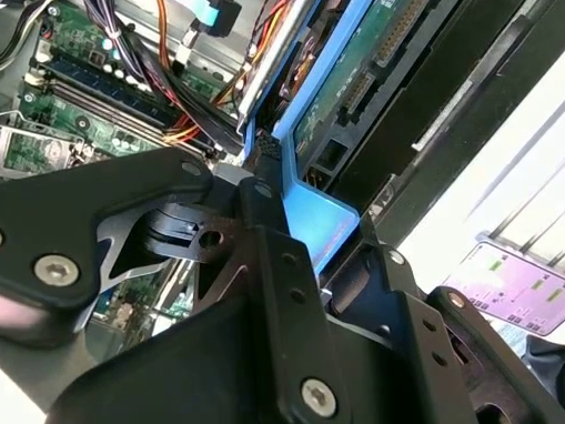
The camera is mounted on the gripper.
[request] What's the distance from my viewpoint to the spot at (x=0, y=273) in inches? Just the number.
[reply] 2.4
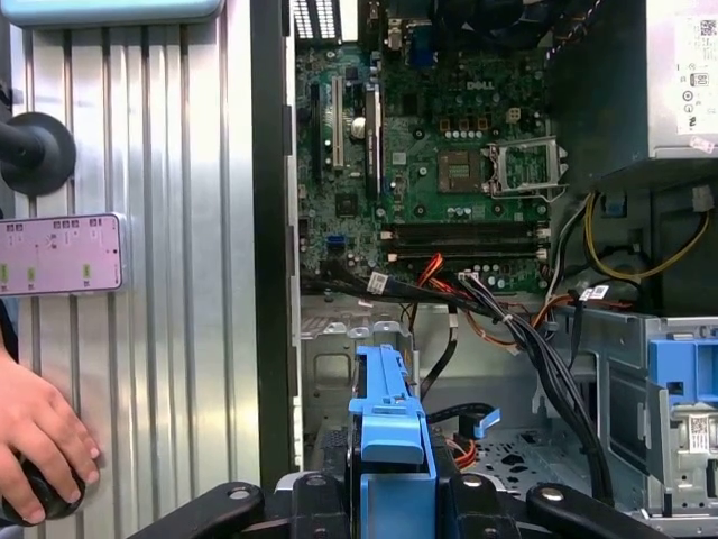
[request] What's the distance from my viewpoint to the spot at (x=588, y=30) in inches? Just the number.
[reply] 14.3
